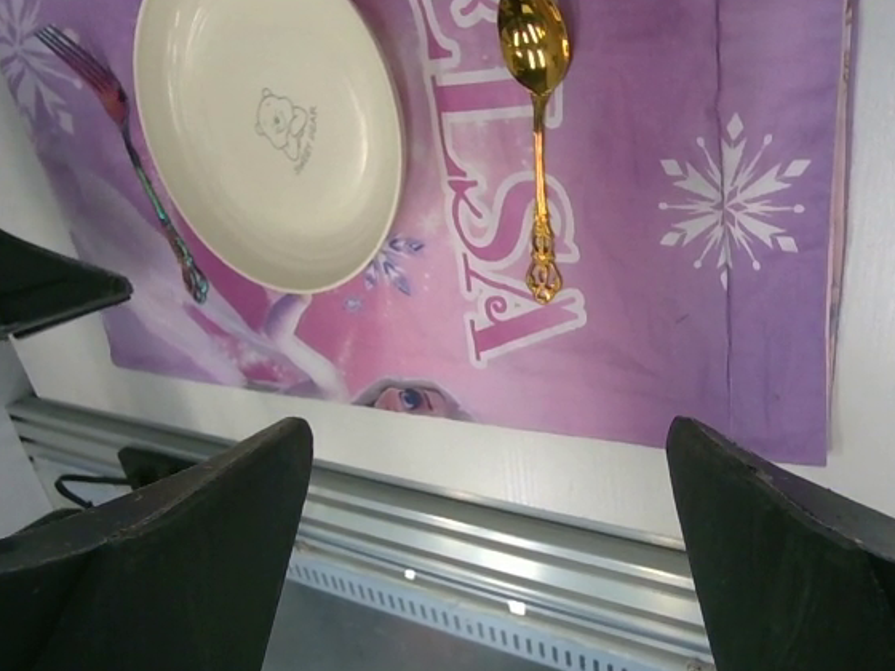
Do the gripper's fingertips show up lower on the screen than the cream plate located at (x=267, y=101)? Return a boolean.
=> True
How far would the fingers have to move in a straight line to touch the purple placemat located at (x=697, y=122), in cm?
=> 19.9
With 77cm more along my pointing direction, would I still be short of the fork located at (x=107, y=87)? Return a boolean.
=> False
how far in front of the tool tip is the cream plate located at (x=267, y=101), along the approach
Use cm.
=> 27.1
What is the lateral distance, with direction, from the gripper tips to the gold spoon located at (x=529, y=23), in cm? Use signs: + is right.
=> +1.6
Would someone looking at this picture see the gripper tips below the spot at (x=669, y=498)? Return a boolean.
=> False
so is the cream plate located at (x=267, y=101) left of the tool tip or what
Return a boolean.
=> True
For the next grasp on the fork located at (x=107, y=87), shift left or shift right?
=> left
